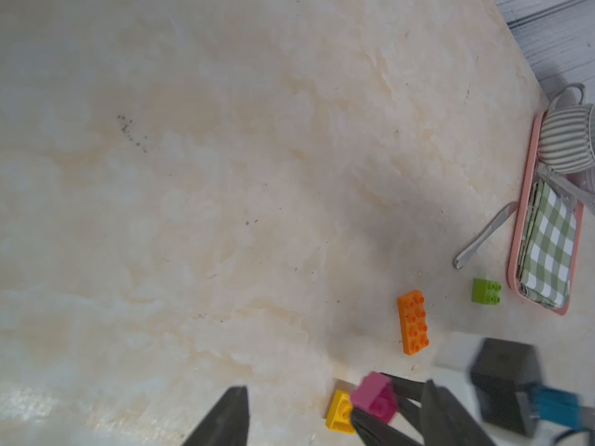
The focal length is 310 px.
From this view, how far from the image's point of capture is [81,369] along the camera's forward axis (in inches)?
8.43

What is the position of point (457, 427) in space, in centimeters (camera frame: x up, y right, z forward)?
(-4.5, 3.8, 7.1)

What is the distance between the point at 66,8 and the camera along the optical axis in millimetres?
207

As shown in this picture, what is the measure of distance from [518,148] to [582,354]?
46.0cm

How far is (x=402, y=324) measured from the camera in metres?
0.345

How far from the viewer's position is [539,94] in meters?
0.501

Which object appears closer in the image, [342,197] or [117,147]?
[117,147]

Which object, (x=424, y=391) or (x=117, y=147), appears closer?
(x=424, y=391)

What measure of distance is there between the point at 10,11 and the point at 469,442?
0.287 m

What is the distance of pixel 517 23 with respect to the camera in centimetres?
44.9

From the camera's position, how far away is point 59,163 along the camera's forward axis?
20.7 cm

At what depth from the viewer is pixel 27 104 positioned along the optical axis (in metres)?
0.200

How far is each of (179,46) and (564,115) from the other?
56.4 centimetres

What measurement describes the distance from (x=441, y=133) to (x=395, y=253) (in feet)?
0.528

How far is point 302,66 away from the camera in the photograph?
0.285m

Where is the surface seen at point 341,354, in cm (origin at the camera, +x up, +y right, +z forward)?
(-12.3, 4.6, 31.0)

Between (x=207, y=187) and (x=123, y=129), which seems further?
(x=207, y=187)

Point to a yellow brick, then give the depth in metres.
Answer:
(340,412), 0.298 metres

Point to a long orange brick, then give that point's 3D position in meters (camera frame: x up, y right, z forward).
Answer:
(415, 321), at (-0.104, 0.135, 0.342)
